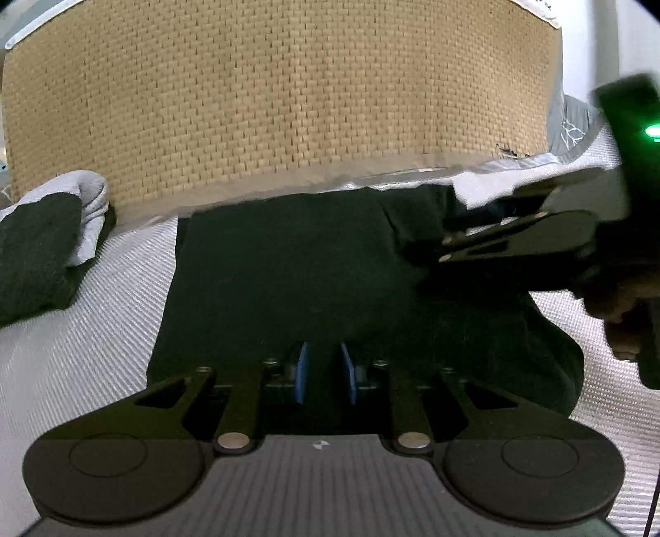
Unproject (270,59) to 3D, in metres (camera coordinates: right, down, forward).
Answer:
(-0.076, -0.282, 0.325)

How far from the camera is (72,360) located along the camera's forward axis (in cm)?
17.7

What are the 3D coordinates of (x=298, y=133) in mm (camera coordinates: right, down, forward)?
(-39, -188, 376)

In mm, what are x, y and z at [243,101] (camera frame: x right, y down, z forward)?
(-111, -227, 344)

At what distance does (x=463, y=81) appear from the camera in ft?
1.256

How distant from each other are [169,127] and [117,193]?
0.122 meters

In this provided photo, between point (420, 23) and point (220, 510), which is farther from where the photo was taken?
point (420, 23)

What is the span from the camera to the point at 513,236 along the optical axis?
126mm

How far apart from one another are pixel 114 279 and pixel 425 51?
20.15 inches

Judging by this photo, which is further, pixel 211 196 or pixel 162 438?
pixel 211 196

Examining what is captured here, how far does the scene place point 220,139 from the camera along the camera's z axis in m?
0.357

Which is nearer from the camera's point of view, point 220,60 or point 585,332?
point 585,332

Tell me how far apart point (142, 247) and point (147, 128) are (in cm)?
17.2

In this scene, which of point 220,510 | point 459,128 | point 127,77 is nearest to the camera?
point 220,510

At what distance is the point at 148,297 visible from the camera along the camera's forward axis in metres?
0.236

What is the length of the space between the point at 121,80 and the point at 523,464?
504 mm

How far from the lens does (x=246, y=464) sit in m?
0.050

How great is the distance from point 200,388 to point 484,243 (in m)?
0.137

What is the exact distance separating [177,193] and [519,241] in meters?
0.395

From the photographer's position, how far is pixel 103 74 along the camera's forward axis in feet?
0.879

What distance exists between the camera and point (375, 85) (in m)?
0.368

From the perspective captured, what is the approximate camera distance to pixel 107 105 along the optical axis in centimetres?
29.4

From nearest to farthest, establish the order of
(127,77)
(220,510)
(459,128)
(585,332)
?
(220,510) < (585,332) < (127,77) < (459,128)
